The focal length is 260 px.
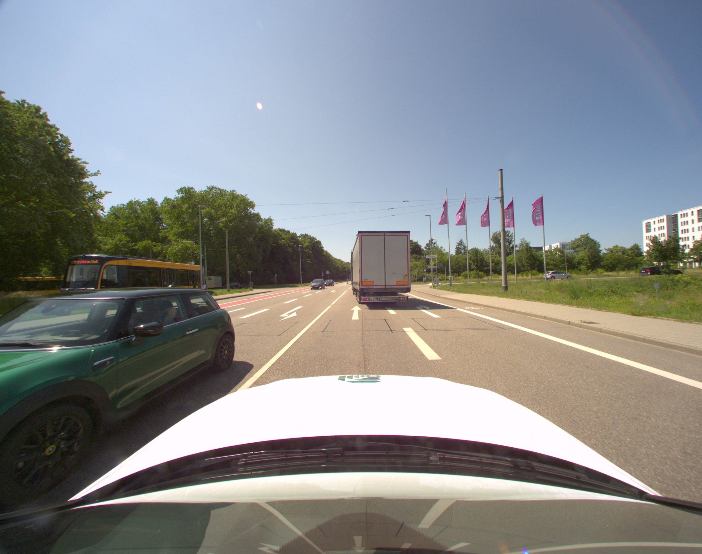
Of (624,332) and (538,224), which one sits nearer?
(624,332)

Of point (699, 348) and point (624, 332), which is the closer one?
point (699, 348)

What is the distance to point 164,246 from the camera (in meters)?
57.0

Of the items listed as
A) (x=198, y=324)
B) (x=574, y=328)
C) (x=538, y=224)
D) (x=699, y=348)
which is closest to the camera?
(x=198, y=324)

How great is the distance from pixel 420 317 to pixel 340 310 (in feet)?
13.0

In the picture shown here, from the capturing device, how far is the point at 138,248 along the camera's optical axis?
202ft

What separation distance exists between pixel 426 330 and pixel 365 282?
17.6 ft

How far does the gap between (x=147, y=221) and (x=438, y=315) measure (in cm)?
8055

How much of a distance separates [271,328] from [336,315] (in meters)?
3.04

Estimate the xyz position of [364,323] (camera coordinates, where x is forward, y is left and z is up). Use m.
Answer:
(8.62, -0.29, -1.57)

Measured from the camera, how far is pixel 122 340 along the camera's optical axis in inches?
103

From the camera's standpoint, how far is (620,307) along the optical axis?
9.08m

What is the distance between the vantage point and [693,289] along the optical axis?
2896 cm

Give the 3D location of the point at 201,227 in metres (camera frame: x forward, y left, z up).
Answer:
(62.57, 36.74, 11.27)

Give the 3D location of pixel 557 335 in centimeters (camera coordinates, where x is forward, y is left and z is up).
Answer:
(640, -492, -144)

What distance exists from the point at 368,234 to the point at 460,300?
7923 millimetres

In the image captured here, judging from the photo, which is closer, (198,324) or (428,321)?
(198,324)

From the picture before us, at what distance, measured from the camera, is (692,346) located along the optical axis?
4.97m

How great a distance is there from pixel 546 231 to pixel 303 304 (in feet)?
120

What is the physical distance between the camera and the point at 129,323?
12.8 feet

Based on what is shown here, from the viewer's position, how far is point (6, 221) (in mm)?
19958

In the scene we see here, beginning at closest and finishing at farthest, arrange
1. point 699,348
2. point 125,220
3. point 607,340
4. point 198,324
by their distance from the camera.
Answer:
point 198,324 → point 699,348 → point 607,340 → point 125,220

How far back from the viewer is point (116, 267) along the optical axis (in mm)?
17283
